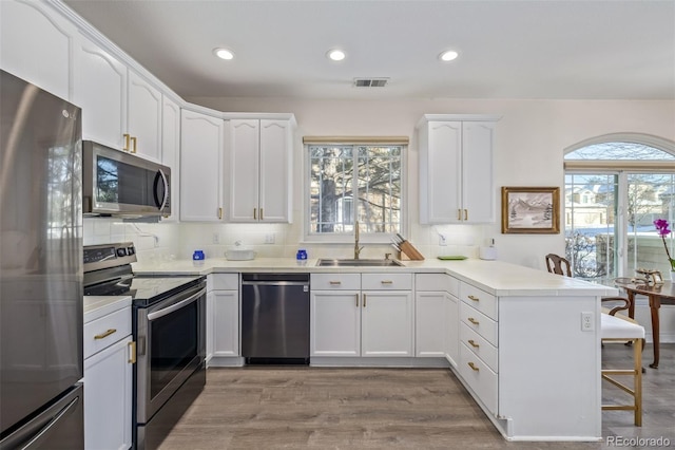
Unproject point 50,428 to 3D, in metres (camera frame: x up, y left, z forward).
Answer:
(-0.70, 0.99, 1.10)

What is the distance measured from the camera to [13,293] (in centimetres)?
96

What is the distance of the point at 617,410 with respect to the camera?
2.00m

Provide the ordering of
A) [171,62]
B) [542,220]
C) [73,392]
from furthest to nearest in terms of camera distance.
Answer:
1. [542,220]
2. [171,62]
3. [73,392]

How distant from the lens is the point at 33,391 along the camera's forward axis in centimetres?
104

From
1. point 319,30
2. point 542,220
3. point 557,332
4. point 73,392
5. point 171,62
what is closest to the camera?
point 73,392

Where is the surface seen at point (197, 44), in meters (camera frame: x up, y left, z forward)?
(1.34, 1.04, 2.38)

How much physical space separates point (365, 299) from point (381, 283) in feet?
0.63

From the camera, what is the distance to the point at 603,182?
357 cm

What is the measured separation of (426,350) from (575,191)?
2.50m

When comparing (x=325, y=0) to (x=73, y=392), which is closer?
(x=73, y=392)

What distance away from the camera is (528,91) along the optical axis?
3209 millimetres

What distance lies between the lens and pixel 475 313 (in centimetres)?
215

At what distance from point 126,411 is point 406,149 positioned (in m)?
3.09

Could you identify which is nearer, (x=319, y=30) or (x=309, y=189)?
(x=319, y=30)

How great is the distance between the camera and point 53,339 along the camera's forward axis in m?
1.11

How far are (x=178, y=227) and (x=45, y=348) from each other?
2.39 metres

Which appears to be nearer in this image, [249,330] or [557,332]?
[557,332]

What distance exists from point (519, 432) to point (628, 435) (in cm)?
67

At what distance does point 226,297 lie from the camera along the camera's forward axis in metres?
2.73

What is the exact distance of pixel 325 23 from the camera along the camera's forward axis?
213 centimetres

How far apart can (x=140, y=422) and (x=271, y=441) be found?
70 centimetres

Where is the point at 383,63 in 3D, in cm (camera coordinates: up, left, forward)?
(133, -38, 264)
